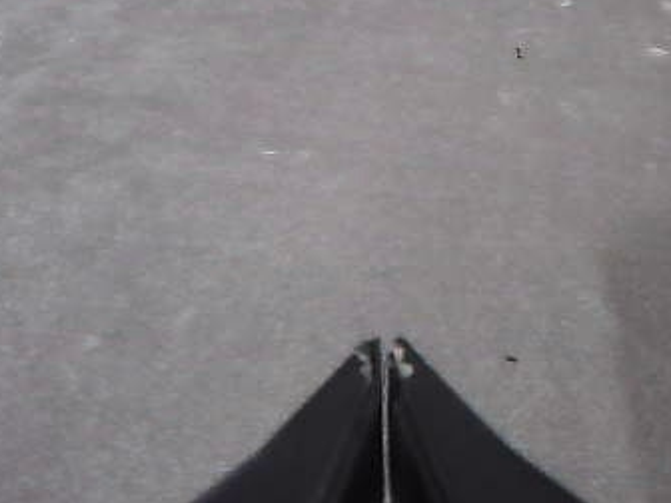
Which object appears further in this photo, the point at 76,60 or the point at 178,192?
the point at 76,60

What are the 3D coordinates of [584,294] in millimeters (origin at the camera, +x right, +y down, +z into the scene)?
(92, 16, 333)

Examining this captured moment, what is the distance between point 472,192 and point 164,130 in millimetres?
154

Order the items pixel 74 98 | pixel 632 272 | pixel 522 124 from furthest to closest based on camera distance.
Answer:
pixel 74 98
pixel 522 124
pixel 632 272

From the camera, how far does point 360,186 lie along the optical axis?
0.396 meters

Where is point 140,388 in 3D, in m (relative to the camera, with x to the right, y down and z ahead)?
(-0.063, 0.044, 0.303)

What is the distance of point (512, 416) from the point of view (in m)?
0.288

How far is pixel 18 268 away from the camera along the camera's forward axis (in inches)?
14.06

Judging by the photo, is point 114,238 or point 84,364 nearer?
point 84,364

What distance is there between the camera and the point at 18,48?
52.2cm

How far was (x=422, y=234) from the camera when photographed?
14.43 inches

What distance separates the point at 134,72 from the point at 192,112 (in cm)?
6.0

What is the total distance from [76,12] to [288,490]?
530 millimetres

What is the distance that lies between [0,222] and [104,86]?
0.124 meters

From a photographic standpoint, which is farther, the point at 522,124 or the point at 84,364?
the point at 522,124

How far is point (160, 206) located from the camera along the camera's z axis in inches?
15.26

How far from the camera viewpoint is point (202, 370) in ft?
1.015

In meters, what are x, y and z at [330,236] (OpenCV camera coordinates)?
(-0.002, -0.006, 0.367)

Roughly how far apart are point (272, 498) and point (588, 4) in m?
0.530

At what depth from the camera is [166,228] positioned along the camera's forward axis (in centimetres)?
37.5

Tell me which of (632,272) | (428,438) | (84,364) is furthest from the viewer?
(632,272)

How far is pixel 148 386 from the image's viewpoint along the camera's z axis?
30.4 cm

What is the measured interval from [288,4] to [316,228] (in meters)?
0.245
